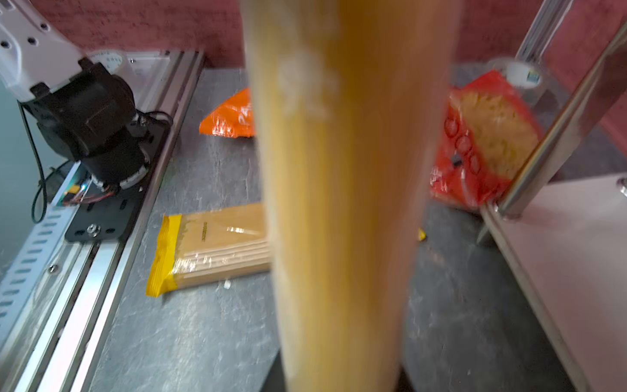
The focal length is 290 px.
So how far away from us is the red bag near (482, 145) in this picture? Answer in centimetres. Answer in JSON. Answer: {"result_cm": 33.9}
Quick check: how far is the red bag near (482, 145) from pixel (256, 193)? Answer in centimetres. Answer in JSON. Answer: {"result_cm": 29.6}
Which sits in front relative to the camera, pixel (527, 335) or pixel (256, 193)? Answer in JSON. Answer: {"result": "pixel (527, 335)"}
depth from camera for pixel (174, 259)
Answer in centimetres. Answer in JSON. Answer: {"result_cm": 33.5}
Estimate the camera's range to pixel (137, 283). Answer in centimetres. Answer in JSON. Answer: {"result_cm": 34.5}
